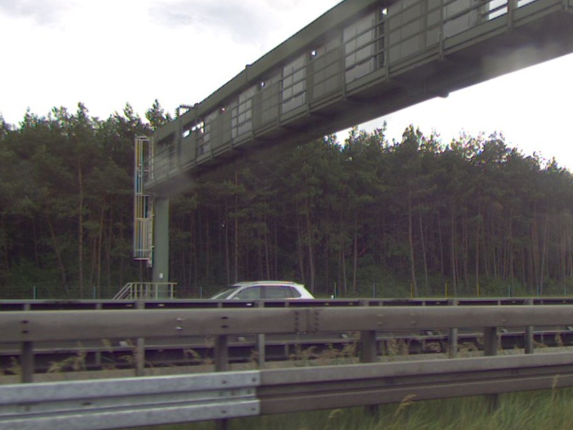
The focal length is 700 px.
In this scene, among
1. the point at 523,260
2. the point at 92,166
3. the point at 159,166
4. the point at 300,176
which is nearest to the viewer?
the point at 159,166

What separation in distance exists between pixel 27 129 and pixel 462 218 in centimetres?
3379

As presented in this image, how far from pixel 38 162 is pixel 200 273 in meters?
16.4

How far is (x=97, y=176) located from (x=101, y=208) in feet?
29.7

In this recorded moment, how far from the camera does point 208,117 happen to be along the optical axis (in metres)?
24.5

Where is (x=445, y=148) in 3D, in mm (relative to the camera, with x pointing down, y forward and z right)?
(-5446, 59581, 13614)

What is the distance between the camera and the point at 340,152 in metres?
55.3

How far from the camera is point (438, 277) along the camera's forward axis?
215 ft

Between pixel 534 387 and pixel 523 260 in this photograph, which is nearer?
pixel 534 387

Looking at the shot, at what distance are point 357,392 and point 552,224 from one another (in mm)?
63073

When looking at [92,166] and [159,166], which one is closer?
[159,166]

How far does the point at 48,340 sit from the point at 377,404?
8.43 ft

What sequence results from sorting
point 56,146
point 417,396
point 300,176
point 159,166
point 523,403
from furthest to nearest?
1. point 300,176
2. point 56,146
3. point 159,166
4. point 523,403
5. point 417,396

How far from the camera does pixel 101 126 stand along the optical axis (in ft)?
161

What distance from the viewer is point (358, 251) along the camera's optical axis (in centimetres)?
6237

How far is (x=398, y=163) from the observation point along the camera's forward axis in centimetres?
5699

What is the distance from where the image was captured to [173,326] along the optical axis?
193 inches

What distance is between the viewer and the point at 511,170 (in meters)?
63.8

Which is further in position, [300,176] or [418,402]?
[300,176]

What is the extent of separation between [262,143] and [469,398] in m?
17.1

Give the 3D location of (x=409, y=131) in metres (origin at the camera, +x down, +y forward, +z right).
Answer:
(-6.57, 57.92, 10.22)

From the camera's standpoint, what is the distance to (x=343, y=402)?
5.18 metres

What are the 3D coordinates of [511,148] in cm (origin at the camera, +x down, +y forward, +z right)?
(-565, 6170, 1998)
